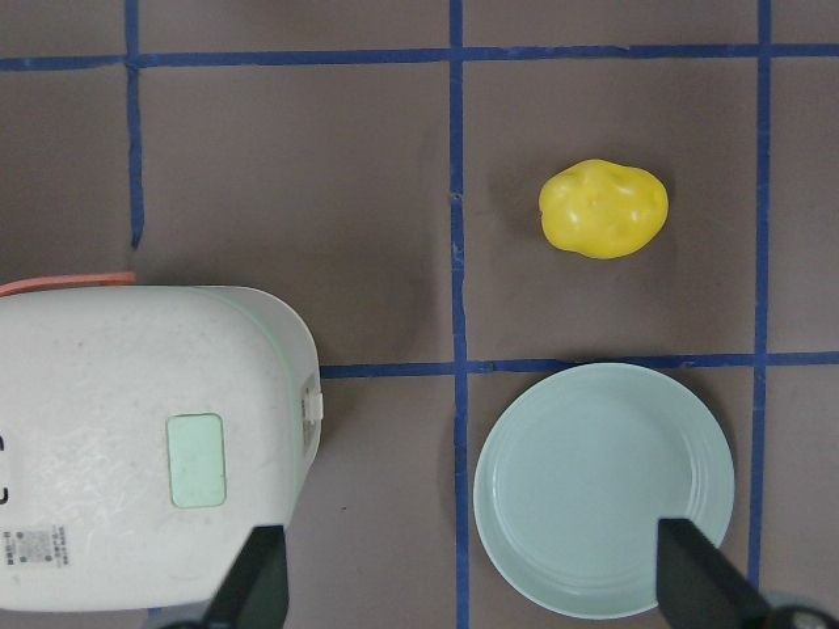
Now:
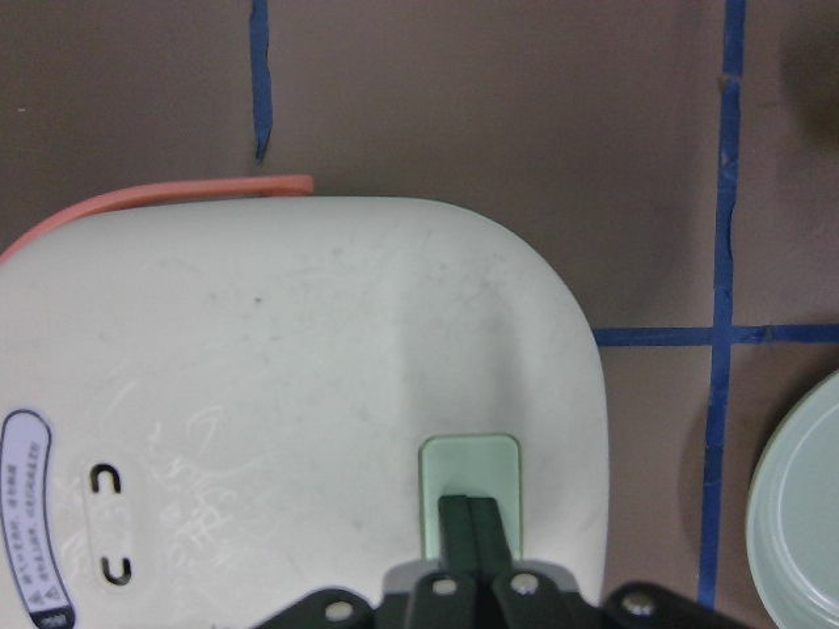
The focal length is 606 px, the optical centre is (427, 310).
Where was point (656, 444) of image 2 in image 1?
[420, 446]
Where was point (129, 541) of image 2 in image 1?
[7, 478]
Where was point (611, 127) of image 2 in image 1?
[378, 227]
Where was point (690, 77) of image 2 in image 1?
[428, 194]
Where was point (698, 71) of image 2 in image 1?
[433, 190]
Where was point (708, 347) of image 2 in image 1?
[452, 376]
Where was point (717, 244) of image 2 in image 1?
[453, 305]
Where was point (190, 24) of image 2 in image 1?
[87, 155]
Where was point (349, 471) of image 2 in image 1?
[128, 434]
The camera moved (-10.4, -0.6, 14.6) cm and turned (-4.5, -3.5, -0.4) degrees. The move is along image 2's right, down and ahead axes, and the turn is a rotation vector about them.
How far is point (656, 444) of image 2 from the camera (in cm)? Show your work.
Same point in image 1: (420, 446)
Lens distortion: small
With the camera's turn undone = (420, 446) rotated by (4.5, 3.5, 0.4) degrees = (456, 397)
Disparity in x = 456 − 656 = -200 px
Pixels from centre = 456 − 427 = 29 px
Depth = (focal length × move right − pixels from centre × move ahead) ÷ disparity = (606 × (-10.4) − 29 × 14.6) ÷ (-200) = (-6302.4 − 423.4) ÷ (-200) = -6725.8 ÷ (-200) = 33.6 cm
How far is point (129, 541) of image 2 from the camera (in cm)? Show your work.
Same point in image 1: (7, 478)
Lens distortion: small
With the camera's turn undone = (7, 478) rotated by (4.5, 3.5, 0.4) degrees = (65, 420)
Disparity in y = 420 − 541 = -121 px
Pixels from centre = 420 − 310 = 110 px
Depth = (focal length × move down − pixels from centre × move ahead) ÷ disparity = (606 × (-0.6) − 110 × 14.6) ÷ (-121) = (-363.6 − 1606) ÷ (-121) = -1969.6 ÷ (-121) = 16.3 cm
